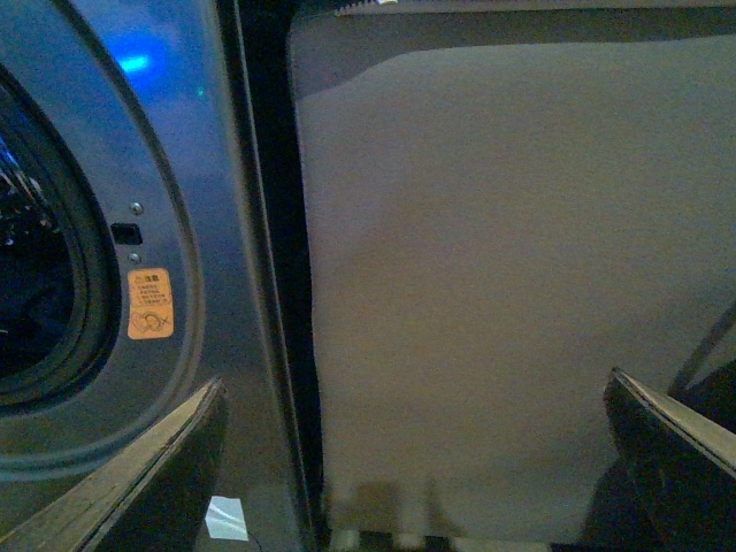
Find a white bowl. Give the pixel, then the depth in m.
white bowl not visible

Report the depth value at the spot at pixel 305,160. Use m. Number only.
0.287

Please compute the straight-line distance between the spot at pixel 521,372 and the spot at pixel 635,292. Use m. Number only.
0.097

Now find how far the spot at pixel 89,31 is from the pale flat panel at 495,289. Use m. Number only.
0.281

